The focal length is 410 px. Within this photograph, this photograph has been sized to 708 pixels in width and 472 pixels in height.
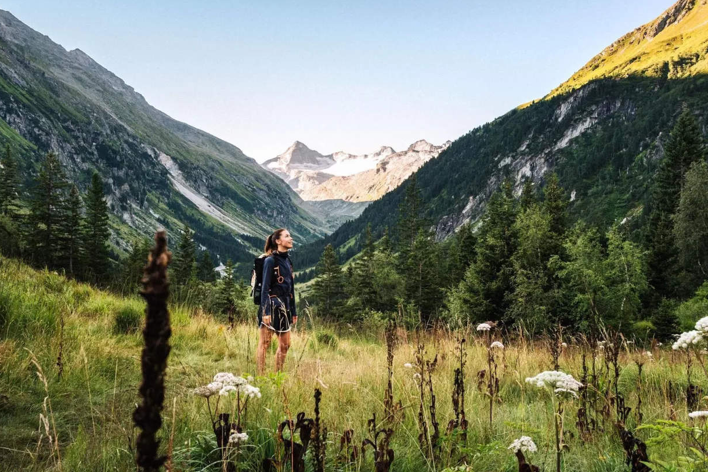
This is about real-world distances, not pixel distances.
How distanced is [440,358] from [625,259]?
115 ft

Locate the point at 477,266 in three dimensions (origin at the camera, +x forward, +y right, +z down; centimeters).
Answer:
(3004, 877, 222)

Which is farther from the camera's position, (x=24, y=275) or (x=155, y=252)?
(x=24, y=275)

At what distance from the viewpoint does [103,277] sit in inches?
1359

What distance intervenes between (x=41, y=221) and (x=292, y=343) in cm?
4341

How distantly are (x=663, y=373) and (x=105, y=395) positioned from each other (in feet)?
24.3

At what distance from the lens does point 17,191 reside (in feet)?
140

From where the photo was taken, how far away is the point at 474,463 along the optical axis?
300cm

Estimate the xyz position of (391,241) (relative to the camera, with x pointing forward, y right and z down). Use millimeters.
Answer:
(62180, 5436, 899)

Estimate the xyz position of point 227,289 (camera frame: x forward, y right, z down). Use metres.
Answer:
(35.73, -11.29, 4.83)

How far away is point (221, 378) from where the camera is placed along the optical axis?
9.26ft

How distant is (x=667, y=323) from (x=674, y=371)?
21315mm

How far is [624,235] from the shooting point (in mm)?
48522

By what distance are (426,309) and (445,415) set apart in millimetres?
40853

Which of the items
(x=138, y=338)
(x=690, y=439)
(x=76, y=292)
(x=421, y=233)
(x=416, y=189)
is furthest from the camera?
(x=416, y=189)

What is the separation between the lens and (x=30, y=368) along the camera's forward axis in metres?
4.53

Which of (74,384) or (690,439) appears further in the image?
(74,384)

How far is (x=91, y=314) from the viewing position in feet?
25.0

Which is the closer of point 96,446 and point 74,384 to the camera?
point 96,446

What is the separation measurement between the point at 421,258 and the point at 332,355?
39.1 m

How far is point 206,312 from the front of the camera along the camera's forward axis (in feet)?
40.3

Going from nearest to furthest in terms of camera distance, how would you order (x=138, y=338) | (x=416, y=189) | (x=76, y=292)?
(x=138, y=338) → (x=76, y=292) → (x=416, y=189)

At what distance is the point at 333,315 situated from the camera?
4827cm
